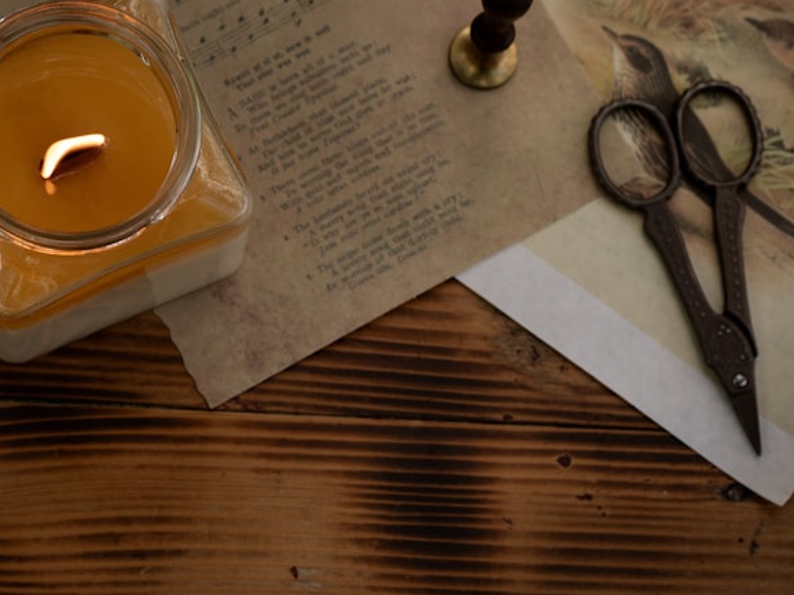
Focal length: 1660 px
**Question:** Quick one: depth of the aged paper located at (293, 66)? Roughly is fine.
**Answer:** 50 cm

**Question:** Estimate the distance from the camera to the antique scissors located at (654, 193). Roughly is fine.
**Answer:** 50 cm

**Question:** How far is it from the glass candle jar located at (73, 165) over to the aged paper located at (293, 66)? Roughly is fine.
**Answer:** 10 cm

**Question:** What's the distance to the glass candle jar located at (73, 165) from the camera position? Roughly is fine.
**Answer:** 43 cm

